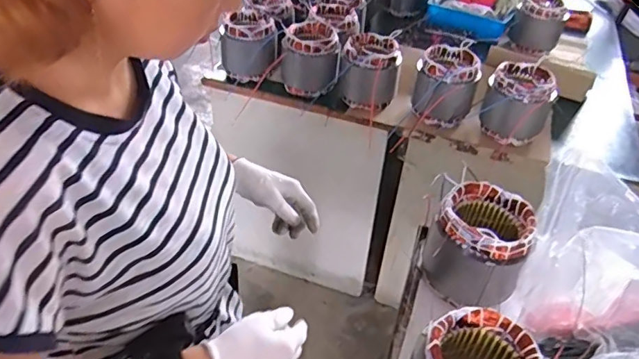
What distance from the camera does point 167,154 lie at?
538 millimetres

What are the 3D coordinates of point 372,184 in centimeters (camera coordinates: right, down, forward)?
(15.9, 1.5, 153.7)

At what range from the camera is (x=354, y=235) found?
1.713 metres

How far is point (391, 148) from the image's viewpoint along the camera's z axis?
4.647 ft

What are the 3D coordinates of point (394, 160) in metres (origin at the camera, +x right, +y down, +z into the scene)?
(0.215, -0.056, 1.463)

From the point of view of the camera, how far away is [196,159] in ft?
1.900

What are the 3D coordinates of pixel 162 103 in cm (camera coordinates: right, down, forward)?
(-17.6, -8.5, 57.1)

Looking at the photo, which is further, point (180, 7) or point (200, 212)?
point (200, 212)

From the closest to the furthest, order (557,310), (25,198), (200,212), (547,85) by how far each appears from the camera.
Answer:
1. (25,198)
2. (200,212)
3. (557,310)
4. (547,85)

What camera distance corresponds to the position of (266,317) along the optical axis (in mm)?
580

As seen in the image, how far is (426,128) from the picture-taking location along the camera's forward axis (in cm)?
136.4

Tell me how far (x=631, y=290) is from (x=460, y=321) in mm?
392

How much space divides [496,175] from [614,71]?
4.276 ft

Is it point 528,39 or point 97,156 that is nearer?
point 97,156

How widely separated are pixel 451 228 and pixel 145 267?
46.4 cm

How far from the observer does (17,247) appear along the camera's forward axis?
367mm

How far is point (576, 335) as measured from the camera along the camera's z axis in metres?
0.795

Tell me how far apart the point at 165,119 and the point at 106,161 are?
4.82 inches

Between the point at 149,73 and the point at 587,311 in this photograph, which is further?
the point at 587,311

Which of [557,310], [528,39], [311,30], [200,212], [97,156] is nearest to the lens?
[97,156]

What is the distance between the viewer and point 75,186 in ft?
1.356

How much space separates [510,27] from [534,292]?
133.9cm

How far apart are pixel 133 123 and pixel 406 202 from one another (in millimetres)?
1148
